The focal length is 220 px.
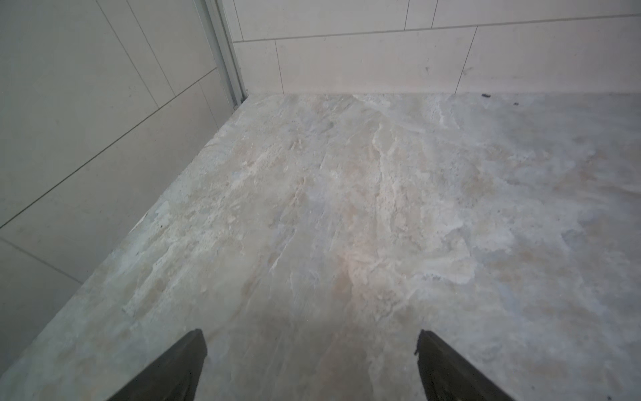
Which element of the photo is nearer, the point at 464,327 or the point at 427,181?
the point at 464,327

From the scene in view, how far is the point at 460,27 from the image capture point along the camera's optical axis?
0.314 meters

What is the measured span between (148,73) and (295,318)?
331mm

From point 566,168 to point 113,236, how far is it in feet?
1.594

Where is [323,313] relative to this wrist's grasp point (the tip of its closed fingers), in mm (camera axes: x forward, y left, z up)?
(62, -7, -19)

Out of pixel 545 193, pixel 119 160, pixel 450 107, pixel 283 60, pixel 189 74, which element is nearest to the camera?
pixel 545 193

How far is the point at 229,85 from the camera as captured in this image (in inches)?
16.53

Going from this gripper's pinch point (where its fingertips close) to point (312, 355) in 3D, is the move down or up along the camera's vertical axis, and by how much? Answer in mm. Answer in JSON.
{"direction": "down", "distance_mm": 36}

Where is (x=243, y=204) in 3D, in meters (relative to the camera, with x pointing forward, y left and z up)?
(0.234, 0.074, 0.002)

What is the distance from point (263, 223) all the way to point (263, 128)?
0.575 feet

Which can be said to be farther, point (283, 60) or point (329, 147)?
point (283, 60)

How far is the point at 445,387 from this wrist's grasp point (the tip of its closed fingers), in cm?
5.0

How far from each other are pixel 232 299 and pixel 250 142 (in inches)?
8.19

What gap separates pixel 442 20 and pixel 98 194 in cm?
48.1

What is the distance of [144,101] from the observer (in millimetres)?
284

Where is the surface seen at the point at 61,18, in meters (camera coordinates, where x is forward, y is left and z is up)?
(0.205, 0.230, 0.162)

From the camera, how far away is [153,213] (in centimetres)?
24.2

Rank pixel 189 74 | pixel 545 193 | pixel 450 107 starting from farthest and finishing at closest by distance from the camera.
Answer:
pixel 189 74
pixel 450 107
pixel 545 193

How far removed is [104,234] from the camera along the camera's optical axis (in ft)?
0.834

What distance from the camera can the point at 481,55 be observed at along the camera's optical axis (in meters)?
0.327

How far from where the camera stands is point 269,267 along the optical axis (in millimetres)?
184

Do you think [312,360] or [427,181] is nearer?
[312,360]

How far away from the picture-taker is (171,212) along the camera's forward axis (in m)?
0.240

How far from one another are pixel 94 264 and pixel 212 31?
0.361 m

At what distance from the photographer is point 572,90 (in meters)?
0.320

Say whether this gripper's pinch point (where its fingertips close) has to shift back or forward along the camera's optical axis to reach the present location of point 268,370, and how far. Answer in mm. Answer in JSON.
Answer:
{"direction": "forward", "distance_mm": 44}

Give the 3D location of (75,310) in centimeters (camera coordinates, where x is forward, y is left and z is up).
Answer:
(17.9, 19.1, -7.7)
